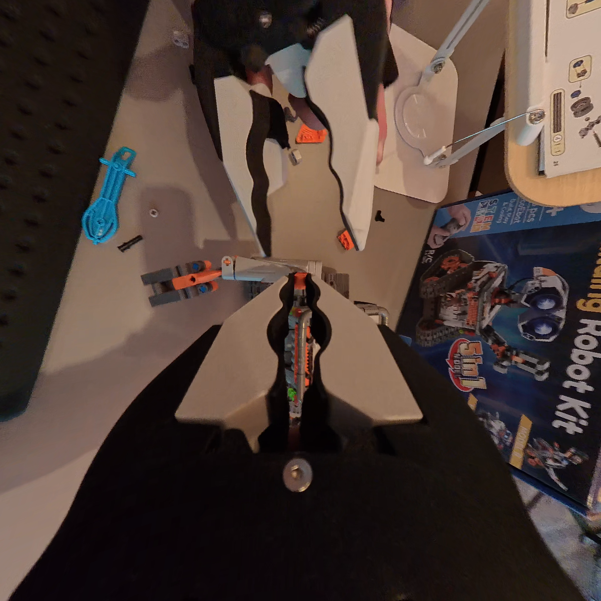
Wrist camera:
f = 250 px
Operator: Which has the lower depth value, the point at x=12, y=143 or the point at x=228, y=125? Tell me briefly.
Robot: Should be the point at x=228, y=125.
Operator: Which sits closer to the camera, the point at x=155, y=90 or the point at x=238, y=51, in this frame? Tell me briefly.
Robot: I'd say the point at x=238, y=51.
Operator: What is the true 3D distance from the point at x=12, y=143 to the point at x=228, y=125? Tell me briefly.
Robot: roughly 20.0 centimeters
